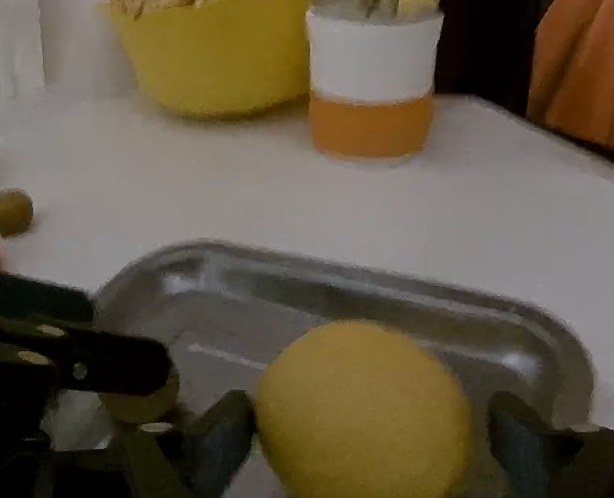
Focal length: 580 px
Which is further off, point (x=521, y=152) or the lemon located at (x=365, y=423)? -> point (x=521, y=152)
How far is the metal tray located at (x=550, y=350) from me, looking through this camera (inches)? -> approximately 8.4 inches
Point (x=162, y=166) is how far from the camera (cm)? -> approximately 39.5 centimeters
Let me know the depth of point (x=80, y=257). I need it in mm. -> approximately 310 millimeters
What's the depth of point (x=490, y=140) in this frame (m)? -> approximately 0.443 meters
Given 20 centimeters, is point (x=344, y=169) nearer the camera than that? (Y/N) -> N
